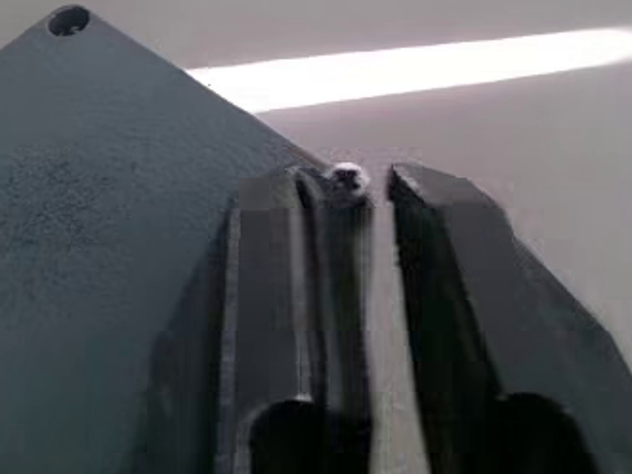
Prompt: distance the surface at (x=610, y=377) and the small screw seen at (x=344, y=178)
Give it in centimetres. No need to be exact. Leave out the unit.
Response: 5

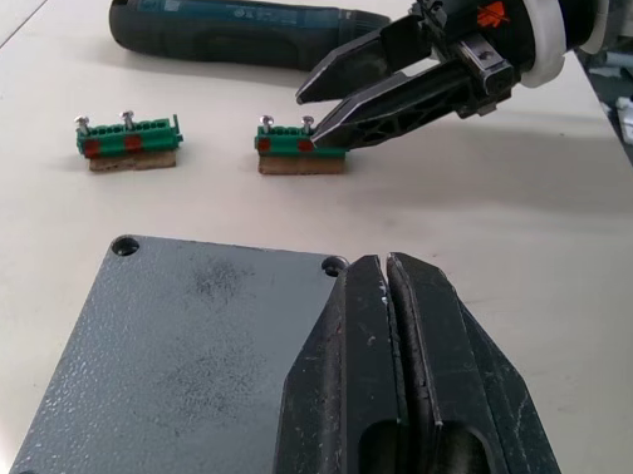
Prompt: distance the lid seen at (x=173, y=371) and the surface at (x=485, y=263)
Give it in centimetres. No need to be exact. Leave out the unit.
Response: 15

